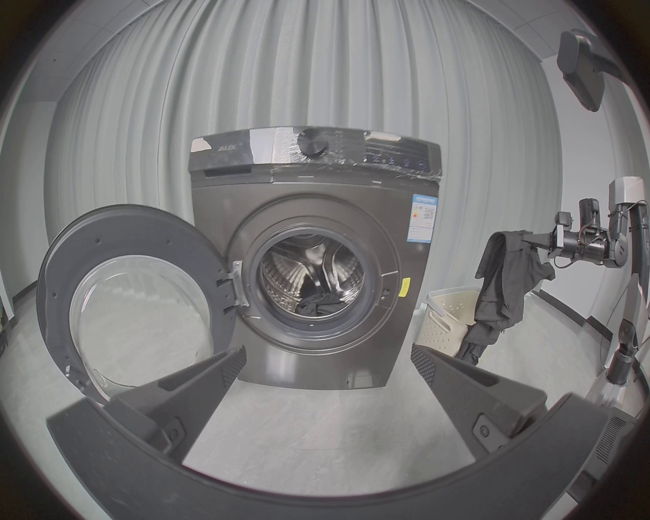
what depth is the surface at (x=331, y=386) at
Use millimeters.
~574 mm.
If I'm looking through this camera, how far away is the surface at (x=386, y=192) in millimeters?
~350 mm.
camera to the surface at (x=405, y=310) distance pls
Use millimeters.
~455 mm.
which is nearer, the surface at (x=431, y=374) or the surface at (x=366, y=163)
The surface at (x=431, y=374).
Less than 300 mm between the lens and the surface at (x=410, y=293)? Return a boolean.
False
